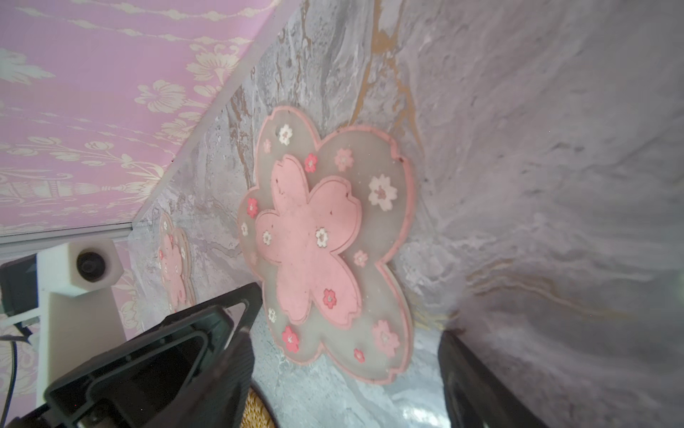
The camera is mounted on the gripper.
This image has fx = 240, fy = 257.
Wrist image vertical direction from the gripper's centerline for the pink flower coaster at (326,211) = up
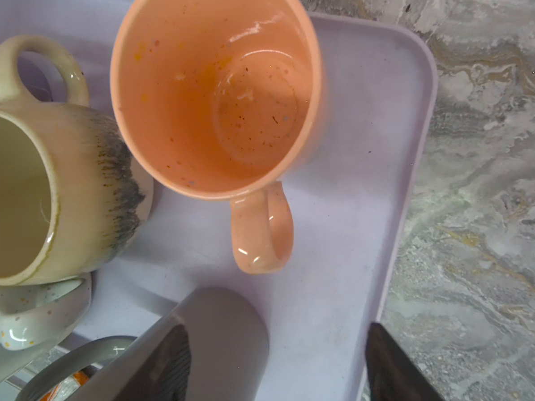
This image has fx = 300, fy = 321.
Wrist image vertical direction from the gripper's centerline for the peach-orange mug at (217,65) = up
